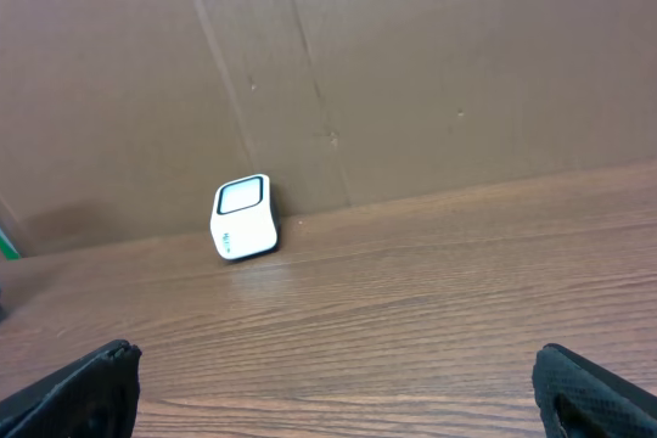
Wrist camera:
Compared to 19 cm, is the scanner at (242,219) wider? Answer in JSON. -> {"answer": false}
